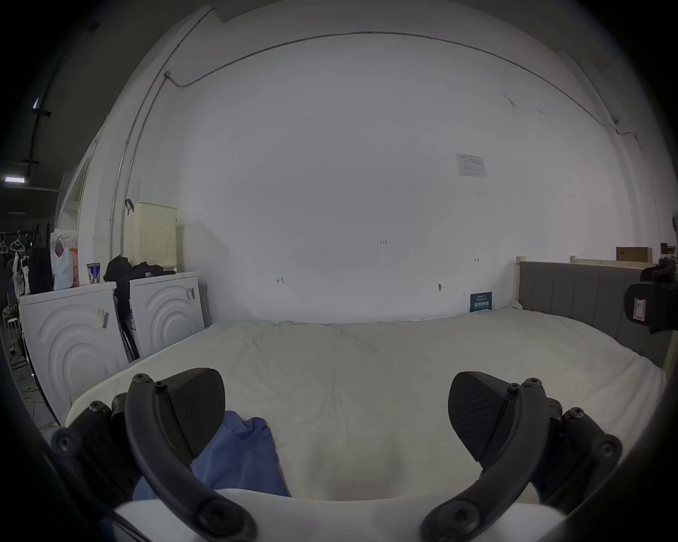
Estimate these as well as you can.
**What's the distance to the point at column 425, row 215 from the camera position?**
~111.4 centimetres

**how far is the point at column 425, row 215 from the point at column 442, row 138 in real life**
~60.1 centimetres

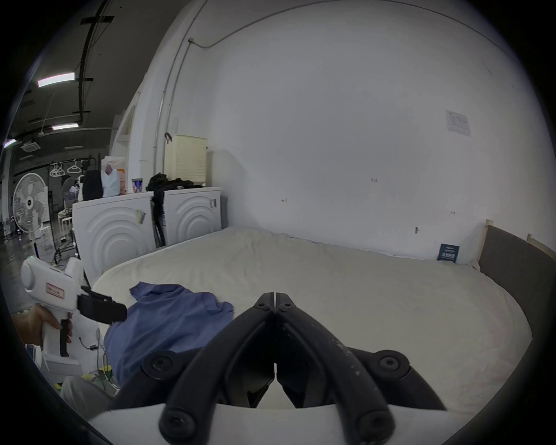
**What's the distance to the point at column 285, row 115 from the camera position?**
~112.4 centimetres

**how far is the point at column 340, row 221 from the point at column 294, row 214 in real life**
~35.1 centimetres

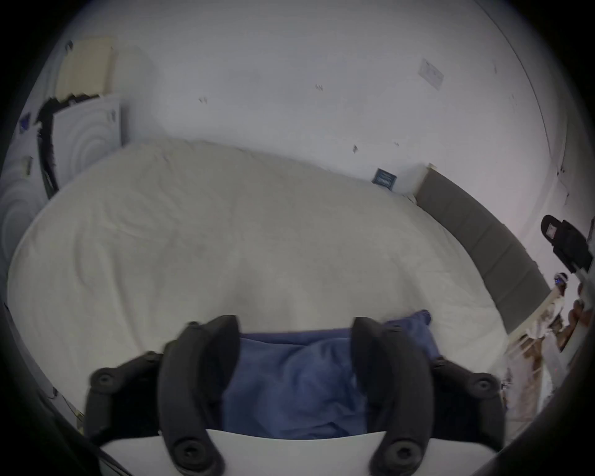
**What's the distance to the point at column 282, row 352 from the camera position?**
~21.5 centimetres

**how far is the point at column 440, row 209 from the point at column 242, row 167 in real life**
~116.4 centimetres

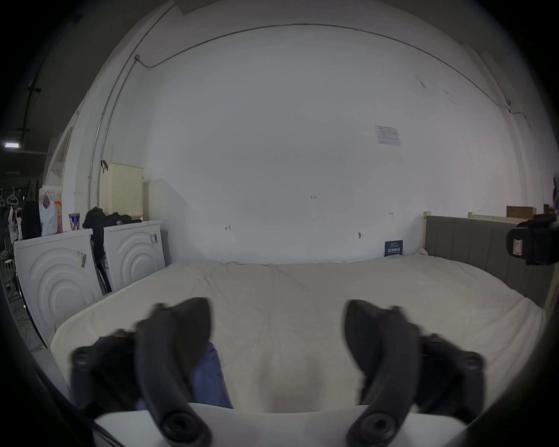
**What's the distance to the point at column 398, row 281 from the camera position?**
~65.9 centimetres

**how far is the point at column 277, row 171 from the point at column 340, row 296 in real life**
~90.6 centimetres

